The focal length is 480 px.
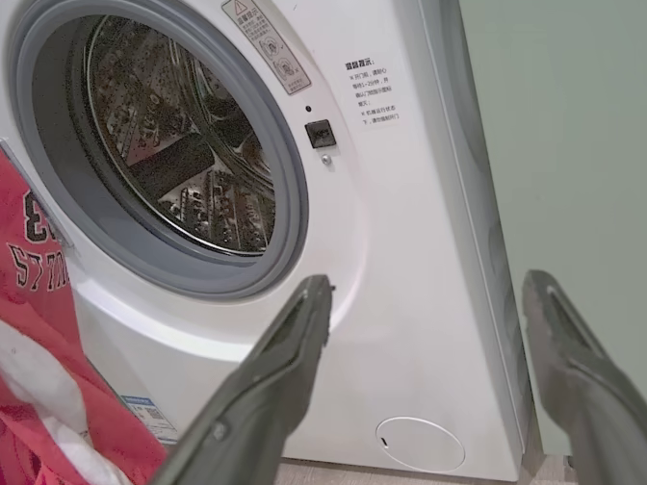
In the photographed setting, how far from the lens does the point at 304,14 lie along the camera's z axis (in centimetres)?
32.8

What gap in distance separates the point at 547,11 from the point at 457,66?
0.237ft

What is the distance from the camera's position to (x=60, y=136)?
22.55 inches

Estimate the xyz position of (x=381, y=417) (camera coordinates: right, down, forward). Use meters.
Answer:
(0.071, 0.207, 0.571)

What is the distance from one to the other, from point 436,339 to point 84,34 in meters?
0.465

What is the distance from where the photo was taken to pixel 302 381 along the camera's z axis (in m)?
0.086

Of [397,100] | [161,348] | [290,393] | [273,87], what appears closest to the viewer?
[290,393]

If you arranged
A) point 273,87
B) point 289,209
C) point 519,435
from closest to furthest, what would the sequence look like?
point 273,87 < point 289,209 < point 519,435

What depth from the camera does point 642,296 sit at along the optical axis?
0.346m

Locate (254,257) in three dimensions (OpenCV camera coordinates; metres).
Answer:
(-0.079, 0.017, 0.598)

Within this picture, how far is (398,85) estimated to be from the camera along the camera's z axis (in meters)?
0.327

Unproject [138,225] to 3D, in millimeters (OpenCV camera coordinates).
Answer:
(-224, -22, 638)

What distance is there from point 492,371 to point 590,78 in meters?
0.304

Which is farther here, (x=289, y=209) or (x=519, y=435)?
(x=519, y=435)

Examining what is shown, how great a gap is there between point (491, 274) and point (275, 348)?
36.1 cm

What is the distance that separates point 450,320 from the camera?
43.7cm

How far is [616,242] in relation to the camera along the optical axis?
330mm

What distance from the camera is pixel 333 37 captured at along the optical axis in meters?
0.329

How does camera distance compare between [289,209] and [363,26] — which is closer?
[363,26]

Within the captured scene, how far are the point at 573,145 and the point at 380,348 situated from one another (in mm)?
290

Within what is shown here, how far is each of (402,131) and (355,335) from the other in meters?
0.241

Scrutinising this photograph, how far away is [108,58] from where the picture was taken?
55.9 centimetres
